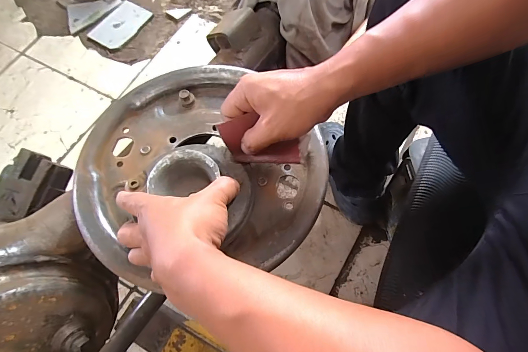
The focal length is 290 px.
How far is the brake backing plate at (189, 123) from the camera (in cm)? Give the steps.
Endpoints: (73, 183), (328, 183)
Real span ~ 29.3 cm
Apparent span = 328 - 73 = 255 px
Distance from the camera = focal length * real span / apparent span = 290 * 29.3 / 255 = 33.3 cm
